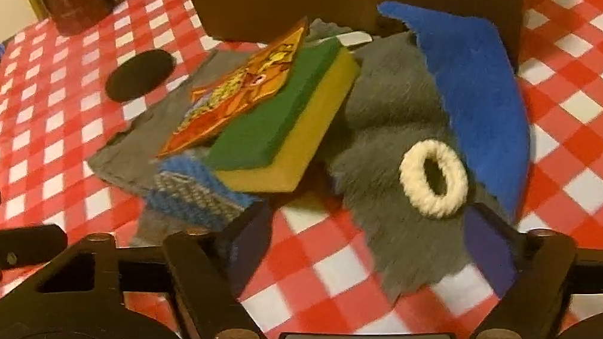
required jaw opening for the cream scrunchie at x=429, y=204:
1.6 inches
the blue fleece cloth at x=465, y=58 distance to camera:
11.9 inches
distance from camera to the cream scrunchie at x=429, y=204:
10.6 inches
